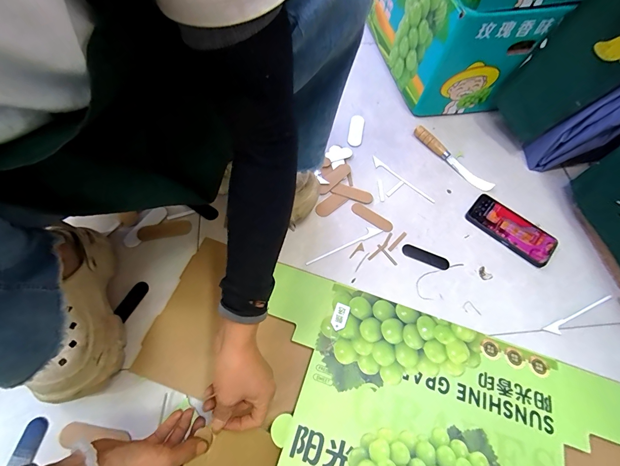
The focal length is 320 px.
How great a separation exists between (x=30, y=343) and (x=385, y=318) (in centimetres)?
45.3

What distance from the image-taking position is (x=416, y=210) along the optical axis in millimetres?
640

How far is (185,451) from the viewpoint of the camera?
1.049 feet

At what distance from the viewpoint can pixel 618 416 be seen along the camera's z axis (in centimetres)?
48.1

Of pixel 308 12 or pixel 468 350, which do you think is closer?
pixel 308 12

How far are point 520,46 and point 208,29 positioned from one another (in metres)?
0.708

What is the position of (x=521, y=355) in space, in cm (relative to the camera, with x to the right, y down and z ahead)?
(34.3, 19.8, 51.6)

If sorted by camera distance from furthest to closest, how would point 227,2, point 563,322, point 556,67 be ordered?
point 556,67 > point 563,322 > point 227,2

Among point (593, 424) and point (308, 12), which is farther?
point (593, 424)

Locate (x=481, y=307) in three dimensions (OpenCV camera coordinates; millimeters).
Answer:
(297, 129, 553)

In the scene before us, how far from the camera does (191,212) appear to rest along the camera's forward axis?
1.978 feet

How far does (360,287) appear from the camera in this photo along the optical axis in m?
0.561

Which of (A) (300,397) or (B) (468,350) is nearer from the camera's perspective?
(A) (300,397)

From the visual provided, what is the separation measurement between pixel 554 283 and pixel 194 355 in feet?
2.079

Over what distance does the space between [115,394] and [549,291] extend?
0.729 metres

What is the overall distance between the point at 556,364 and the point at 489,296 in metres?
0.137

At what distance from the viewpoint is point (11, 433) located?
42.7 centimetres

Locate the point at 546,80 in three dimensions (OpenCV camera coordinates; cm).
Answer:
(45.8, -29.6, 61.7)

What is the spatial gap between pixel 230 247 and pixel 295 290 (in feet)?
0.744

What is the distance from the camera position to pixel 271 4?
0.681 ft

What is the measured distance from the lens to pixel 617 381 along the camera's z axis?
0.509 meters

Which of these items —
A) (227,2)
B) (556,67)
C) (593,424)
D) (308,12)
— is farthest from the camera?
(556,67)

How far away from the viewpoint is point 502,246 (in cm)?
61.0
